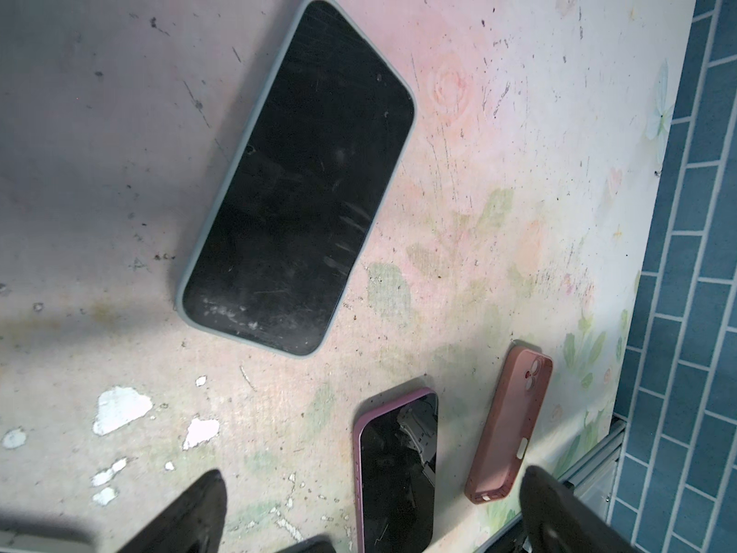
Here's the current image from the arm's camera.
What's the range from the camera to the surface at (400,469) (cm)? Tell me briefly.
Answer: Its depth is about 21.6 cm.
how far is the surface at (350,53) from the surface at (683,114) in real life
Measure in cm. Tell me briefly.
Answer: I get 58.7 cm.
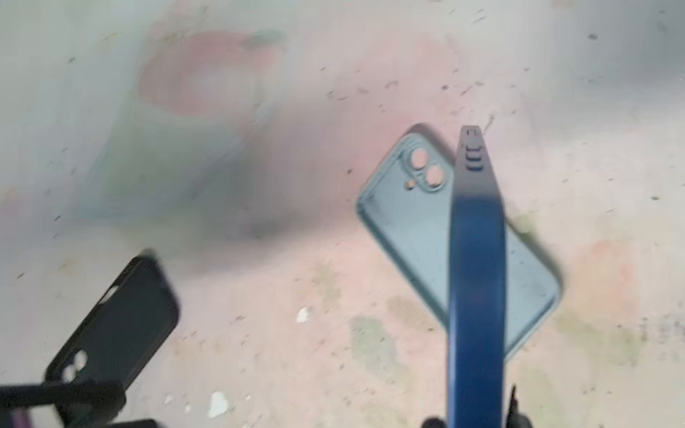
What's the range from the camera to the surface at (336,323) (cm)? Tell me briefly.
Answer: Its depth is about 37.8 cm.
how far is the surface at (581,82) from the surface at (578,33) in real life
Measure in cm. Tell me briefly.
Answer: I get 3.2 cm.
